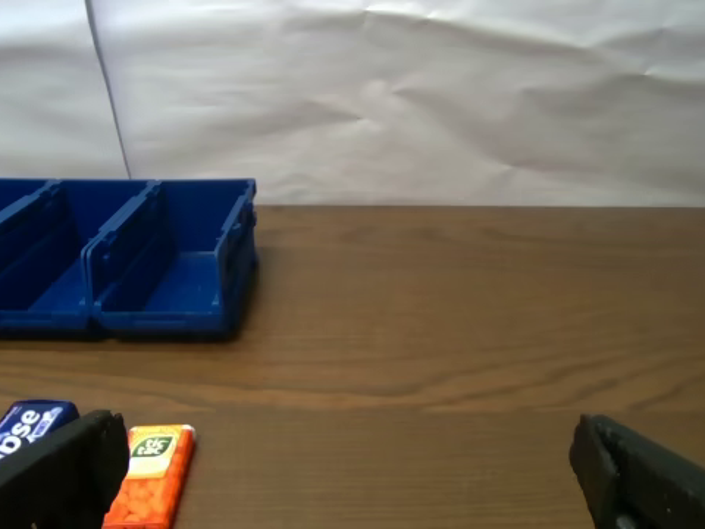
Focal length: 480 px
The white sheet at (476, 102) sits 55.1 cm from the camera.
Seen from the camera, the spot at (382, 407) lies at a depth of 31.7 cm.
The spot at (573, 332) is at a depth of 39.0 cm.
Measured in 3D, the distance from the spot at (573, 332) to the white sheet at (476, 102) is 29.3 cm.
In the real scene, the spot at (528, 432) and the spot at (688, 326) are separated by 20.2 cm, point to point.
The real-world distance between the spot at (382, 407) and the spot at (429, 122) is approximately 36.6 cm.
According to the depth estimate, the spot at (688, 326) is 39.7 cm from the camera.
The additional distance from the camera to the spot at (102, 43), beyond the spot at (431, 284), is 8.0 cm.
